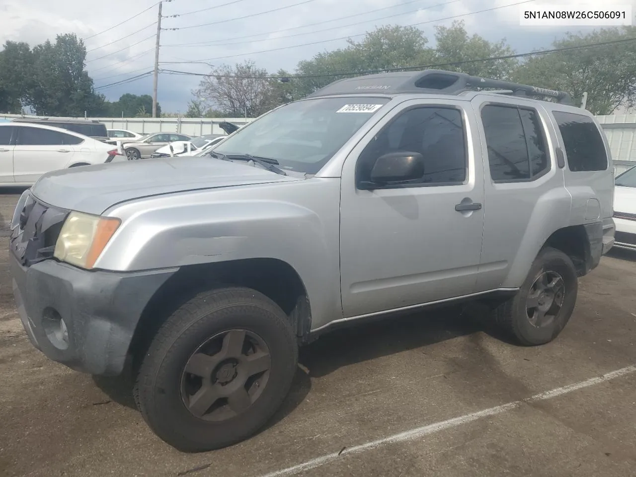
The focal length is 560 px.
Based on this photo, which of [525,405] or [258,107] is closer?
[525,405]

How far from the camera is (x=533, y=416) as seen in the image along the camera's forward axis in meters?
3.41

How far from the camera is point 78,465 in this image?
2.67m

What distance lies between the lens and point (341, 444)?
117 inches

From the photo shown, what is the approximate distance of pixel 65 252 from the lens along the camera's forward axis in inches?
102

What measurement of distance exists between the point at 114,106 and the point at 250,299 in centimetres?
8015

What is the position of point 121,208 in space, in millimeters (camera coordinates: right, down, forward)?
(-889, -134, 2520)

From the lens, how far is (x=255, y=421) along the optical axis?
2943 millimetres

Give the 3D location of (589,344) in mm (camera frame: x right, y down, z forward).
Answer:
(2291, 897, 4707)

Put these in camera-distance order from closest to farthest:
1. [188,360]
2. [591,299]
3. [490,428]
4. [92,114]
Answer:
[188,360] → [490,428] → [591,299] → [92,114]

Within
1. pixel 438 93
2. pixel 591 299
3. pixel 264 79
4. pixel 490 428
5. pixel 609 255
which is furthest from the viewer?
pixel 264 79

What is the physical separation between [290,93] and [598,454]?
172 feet

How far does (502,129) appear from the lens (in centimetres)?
411

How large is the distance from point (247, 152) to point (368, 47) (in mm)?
54773

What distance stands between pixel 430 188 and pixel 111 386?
2353 mm

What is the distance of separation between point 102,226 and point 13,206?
898cm

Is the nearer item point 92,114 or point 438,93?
point 438,93

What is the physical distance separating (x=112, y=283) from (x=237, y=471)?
1093 mm

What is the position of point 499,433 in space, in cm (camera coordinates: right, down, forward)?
(104, 111, 319)

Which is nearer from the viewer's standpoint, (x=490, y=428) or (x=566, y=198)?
(x=490, y=428)

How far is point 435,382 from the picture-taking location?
12.4 feet

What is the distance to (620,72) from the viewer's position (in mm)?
37719

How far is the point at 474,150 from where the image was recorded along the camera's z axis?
383 cm
